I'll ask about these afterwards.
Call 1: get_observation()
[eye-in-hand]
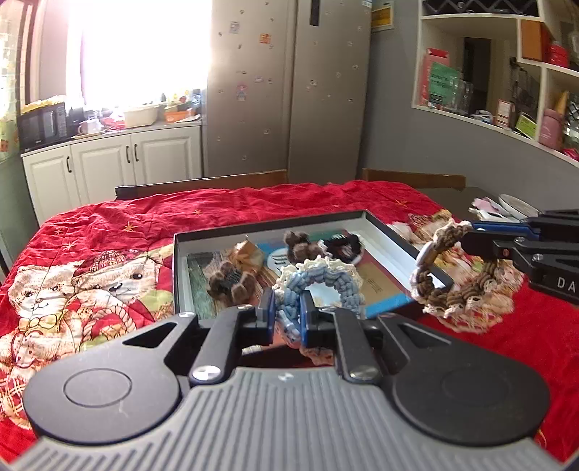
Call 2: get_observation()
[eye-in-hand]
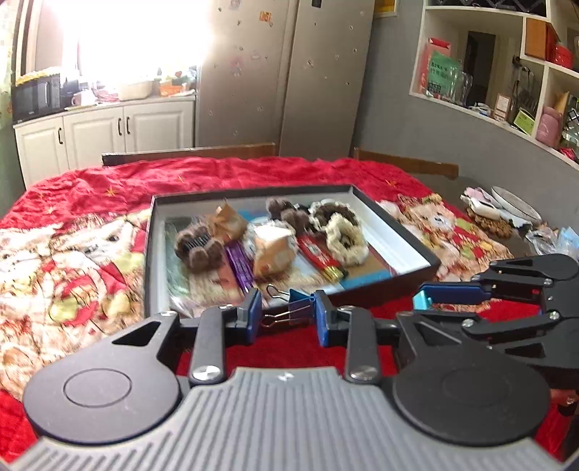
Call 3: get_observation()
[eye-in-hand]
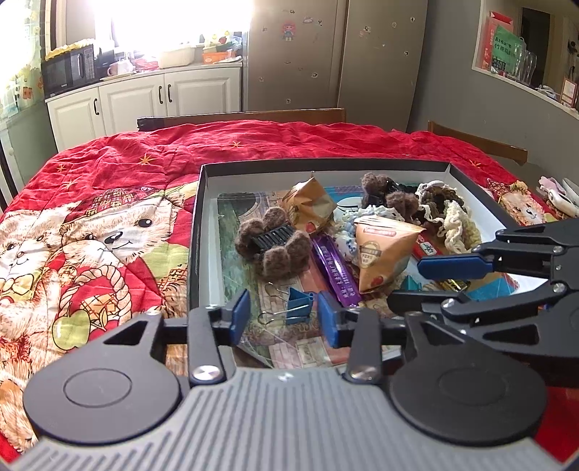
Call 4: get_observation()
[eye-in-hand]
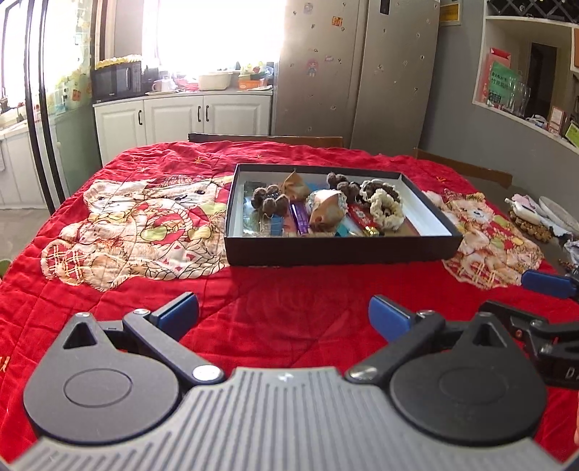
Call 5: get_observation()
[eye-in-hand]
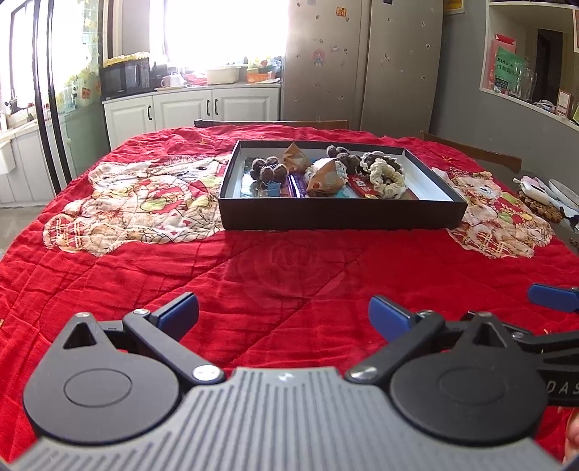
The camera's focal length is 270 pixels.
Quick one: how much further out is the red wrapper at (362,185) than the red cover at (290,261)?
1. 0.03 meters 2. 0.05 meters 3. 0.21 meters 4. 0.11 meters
4.

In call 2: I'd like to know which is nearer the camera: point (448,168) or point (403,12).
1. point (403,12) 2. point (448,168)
2.

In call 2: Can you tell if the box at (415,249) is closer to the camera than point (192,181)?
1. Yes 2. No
1.

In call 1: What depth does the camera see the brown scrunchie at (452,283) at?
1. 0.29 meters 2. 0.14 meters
1.

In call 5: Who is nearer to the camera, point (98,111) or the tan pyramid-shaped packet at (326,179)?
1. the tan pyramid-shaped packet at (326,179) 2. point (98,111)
1.

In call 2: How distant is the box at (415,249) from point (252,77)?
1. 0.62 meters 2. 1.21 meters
2.

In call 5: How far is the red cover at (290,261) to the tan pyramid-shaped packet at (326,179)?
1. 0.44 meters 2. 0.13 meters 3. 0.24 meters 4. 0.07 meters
2.

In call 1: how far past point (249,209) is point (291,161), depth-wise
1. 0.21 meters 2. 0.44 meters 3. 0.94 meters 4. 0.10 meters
3.

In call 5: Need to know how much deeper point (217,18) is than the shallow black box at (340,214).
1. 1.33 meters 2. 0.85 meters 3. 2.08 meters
1.

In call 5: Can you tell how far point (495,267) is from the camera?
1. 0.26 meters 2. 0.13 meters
1.

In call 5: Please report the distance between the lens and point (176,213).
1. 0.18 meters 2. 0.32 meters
2.

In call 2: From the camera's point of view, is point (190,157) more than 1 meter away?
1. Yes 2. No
2.

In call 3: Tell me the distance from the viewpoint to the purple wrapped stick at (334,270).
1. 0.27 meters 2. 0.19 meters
2.

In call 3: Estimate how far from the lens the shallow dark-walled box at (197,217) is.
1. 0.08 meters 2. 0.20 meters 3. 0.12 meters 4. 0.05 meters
2.

